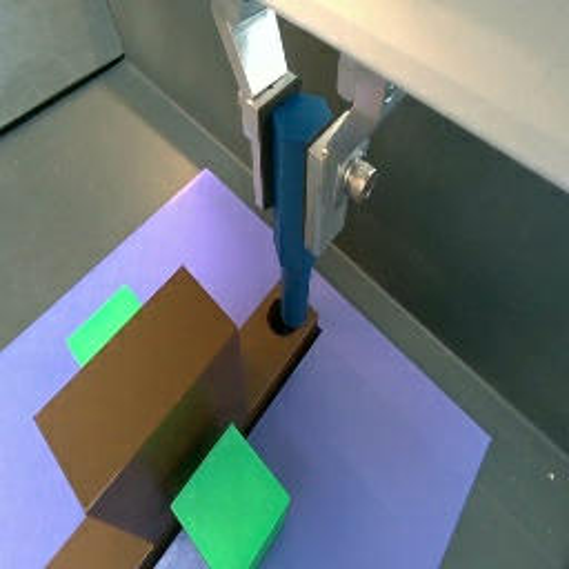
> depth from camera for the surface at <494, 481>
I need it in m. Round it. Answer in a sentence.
The distance from the camera to the surface at <494, 481> is 0.23 m.
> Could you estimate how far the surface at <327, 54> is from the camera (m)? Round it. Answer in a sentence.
The distance between the lens and the surface at <327, 54> is 0.24 m.
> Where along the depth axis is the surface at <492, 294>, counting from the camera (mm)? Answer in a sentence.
From where the picture was taken, the surface at <492, 294> is about 233 mm away.
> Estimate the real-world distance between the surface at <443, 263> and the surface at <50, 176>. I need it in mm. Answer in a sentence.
Between the surface at <443, 263> and the surface at <50, 176>, the distance is 354 mm.
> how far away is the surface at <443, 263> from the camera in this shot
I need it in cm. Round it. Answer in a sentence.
The camera is separated from the surface at <443, 263> by 25 cm.
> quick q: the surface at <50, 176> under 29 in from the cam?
yes
